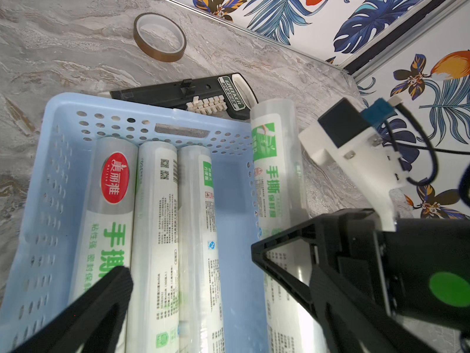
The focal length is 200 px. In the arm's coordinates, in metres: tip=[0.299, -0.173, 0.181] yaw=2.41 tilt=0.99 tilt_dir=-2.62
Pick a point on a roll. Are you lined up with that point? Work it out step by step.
Roll: at (152, 327)
Going straight down, the gripper lands at: (165, 274)
Error right in the picture: about -0.007 m
Error up in the picture: about -0.042 m
Picture right, in the arm's axes = (cos(yaw), sin(yaw)) = (cos(2.41), sin(2.41)) = (-0.744, 0.668)
Picture up, in the arm's axes = (-sin(yaw), cos(yaw)) = (-0.668, -0.744)
Move = error right * picture right + error up * picture up = -0.007 * (-0.744, 0.668) + (-0.042) * (-0.668, -0.744) = (0.033, 0.027) m
Target = tip + move = (0.299, -0.173) + (0.033, 0.027) = (0.332, -0.146) m
Distance to move = sqrt(0.033^2 + 0.027^2) = 0.043 m
Lined up (within 0.02 m)? 0.043 >= 0.02, so no
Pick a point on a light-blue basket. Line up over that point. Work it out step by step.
Light-blue basket: at (82, 118)
Going straight down, the gripper lands at: (165, 274)
Error right in the picture: about -0.104 m
Error up in the picture: about 0.129 m
Picture right, in the arm's axes = (cos(yaw), sin(yaw)) = (cos(2.41), sin(2.41)) = (-0.744, 0.668)
Picture up, in the arm's axes = (-sin(yaw), cos(yaw)) = (-0.668, -0.744)
Move = error right * picture right + error up * picture up = -0.104 * (-0.744, 0.668) + 0.129 * (-0.668, -0.744) = (-0.009, -0.165) m
Target = tip + move = (0.299, -0.173) + (-0.009, -0.165) = (0.290, -0.338) m
Distance to move = sqrt((-0.009)^2 + (-0.165)^2) = 0.165 m
Lined up before moving (within 0.02 m)? 0.165 >= 0.02, so no
